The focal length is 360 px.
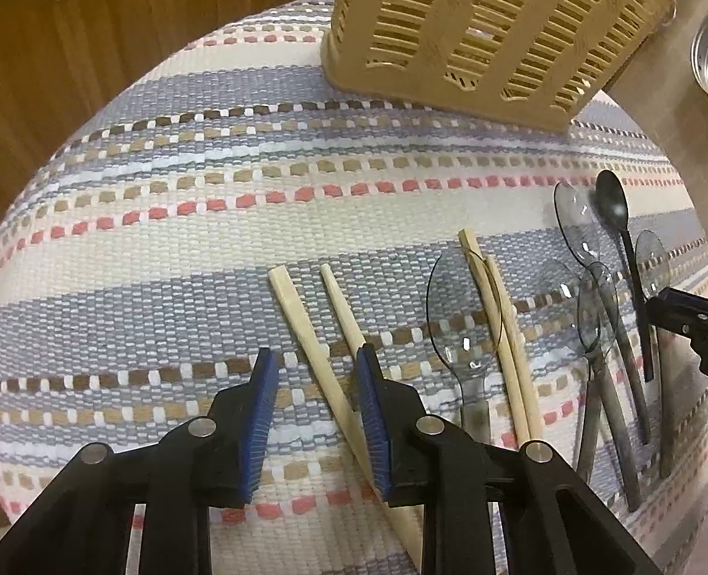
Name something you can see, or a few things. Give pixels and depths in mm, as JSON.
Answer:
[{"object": "beige slotted utensil holder", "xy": [484, 3], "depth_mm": 128}, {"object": "striped woven mat", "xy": [178, 209], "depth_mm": 143}]

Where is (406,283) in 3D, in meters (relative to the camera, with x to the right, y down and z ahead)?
(0.023, -0.001, 0.155)

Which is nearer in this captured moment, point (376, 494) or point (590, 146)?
point (376, 494)

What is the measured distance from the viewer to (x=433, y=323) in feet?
0.498

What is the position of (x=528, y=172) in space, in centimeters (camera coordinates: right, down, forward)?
(11.0, -7.0, 19.9)

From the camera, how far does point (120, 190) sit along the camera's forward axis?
0.139 metres

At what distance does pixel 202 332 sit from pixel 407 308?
84mm

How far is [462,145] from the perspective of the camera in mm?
192

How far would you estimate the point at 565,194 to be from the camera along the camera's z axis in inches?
7.98

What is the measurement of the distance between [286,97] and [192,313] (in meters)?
0.127

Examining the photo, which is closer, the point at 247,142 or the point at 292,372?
the point at 292,372

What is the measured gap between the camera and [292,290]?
14.1 centimetres

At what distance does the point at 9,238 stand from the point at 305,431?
177mm

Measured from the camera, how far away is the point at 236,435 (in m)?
0.077

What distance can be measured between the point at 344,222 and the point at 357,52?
97 mm

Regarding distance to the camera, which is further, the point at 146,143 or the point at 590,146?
the point at 590,146

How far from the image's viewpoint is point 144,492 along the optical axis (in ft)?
0.197

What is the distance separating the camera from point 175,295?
13.2 centimetres
